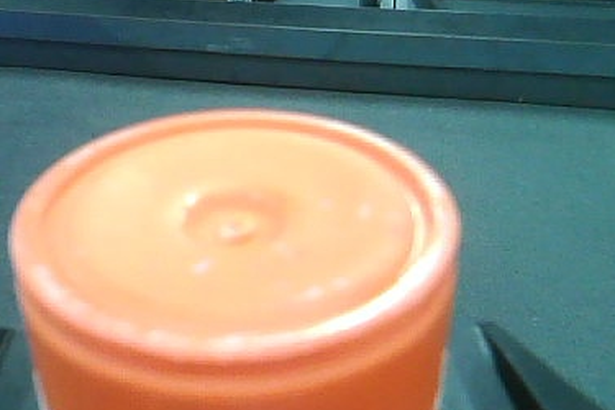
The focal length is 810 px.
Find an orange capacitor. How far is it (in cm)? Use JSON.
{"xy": [235, 317], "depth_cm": 7.2}
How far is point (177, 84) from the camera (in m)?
1.049
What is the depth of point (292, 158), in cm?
9.1
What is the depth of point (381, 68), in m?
1.004
